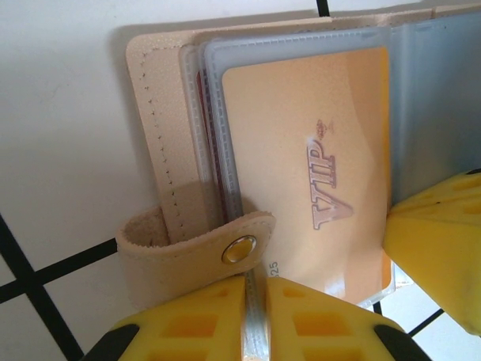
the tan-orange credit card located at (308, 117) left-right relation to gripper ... right
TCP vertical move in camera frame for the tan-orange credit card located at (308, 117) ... up
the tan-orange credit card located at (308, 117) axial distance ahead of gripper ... 1.6 centimetres
